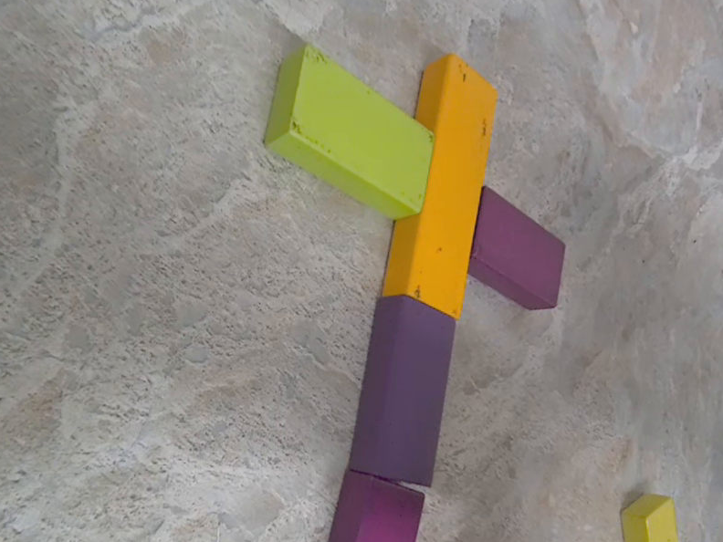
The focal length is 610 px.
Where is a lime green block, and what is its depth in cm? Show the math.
Location: (348, 134)
Endpoints: (276, 90), (428, 176)
Span in the image = sqrt((428 - 276)^2 + (176 - 90)^2) = 175 px
Actual span ≈ 6.2 cm
Distance from the camera = focal length * actual span / span in the image = 610 * 6.2 / 175 = 21.6 cm
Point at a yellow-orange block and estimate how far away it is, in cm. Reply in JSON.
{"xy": [445, 186], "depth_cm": 22.6}
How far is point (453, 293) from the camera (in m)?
0.228
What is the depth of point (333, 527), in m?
0.211
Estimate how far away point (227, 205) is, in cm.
18.9
